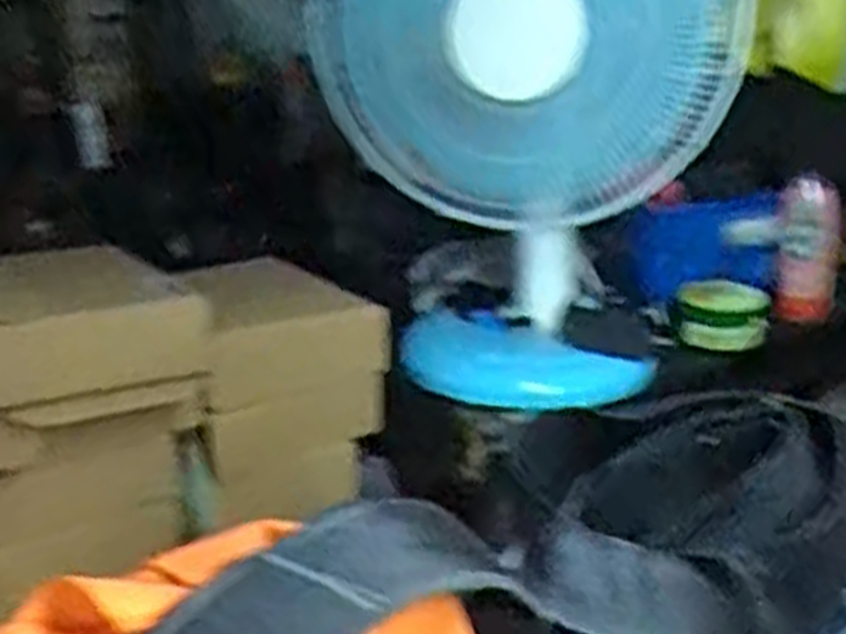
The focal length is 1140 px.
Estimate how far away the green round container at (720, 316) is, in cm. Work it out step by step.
Edges: (670, 316), (769, 316)
Physical size ≈ 11.9 cm
Apparent size = 769 − 670 = 99 px
Depth = focal length × physical size ÷ apparent size = 1140 × 11.9 ÷ 99 = 137.0 cm
